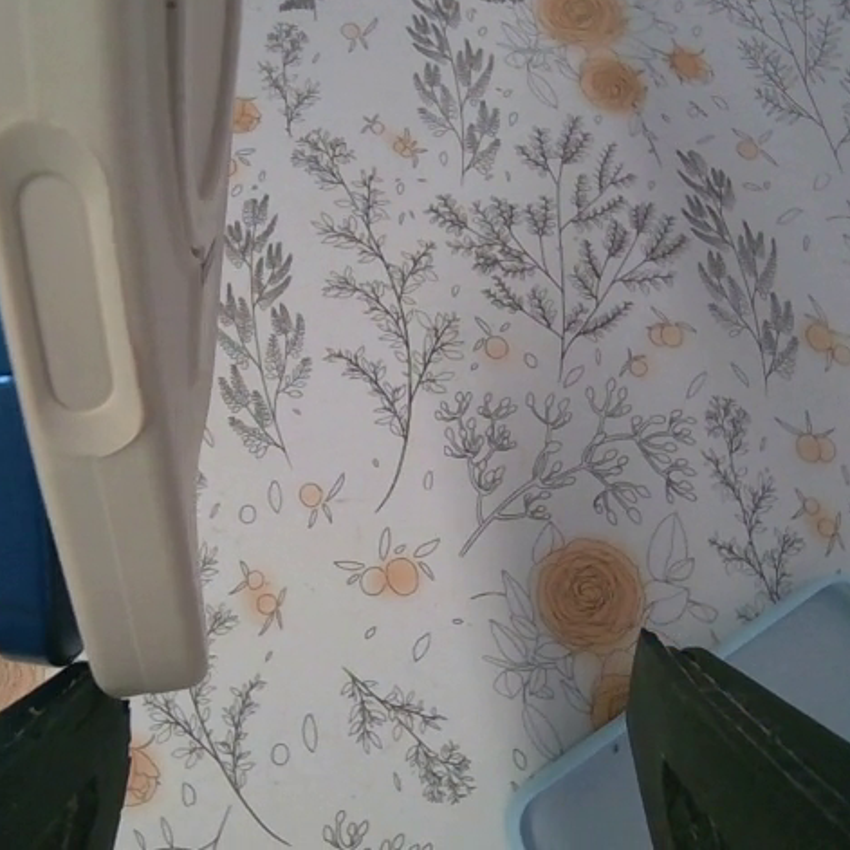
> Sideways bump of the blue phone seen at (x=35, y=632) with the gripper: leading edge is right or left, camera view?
Left
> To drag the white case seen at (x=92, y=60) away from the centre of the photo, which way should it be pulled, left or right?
Left
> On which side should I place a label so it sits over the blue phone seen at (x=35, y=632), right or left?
Left
